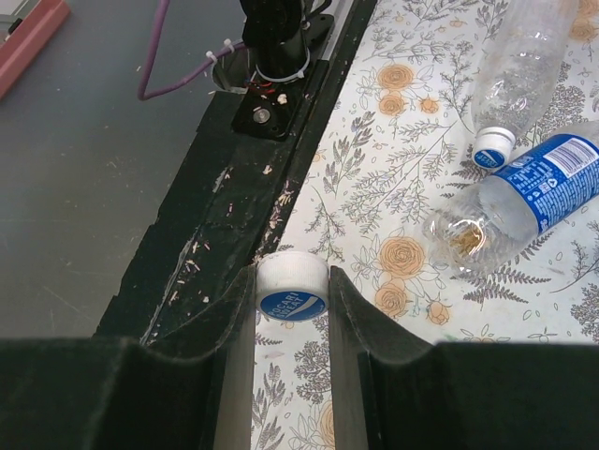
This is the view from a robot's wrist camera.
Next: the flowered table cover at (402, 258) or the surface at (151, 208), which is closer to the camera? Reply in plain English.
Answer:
Looking at the flowered table cover at (402, 258) and the surface at (151, 208), what sits nearer the lens is the flowered table cover at (402, 258).
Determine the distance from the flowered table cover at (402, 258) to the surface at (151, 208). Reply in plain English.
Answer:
The flowered table cover at (402, 258) and the surface at (151, 208) are 27.1 centimetres apart.
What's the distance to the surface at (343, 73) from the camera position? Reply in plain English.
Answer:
The scene depth at the surface at (343, 73) is 43.6 centimetres.
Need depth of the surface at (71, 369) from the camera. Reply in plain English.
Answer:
Along the camera's viewing axis, the surface at (71, 369) is 3.2 centimetres out.
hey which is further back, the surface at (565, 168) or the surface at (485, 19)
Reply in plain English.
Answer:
Of the two, the surface at (565, 168) and the surface at (485, 19), the farther is the surface at (485, 19).
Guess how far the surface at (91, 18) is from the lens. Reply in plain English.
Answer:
From the lens, the surface at (91, 18) is about 57.8 centimetres away.
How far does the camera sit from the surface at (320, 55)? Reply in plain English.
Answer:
The scene depth at the surface at (320, 55) is 45.1 centimetres.
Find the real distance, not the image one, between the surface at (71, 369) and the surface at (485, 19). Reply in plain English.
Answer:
The estimated distance from the surface at (485, 19) to the surface at (71, 369) is 53.0 centimetres.
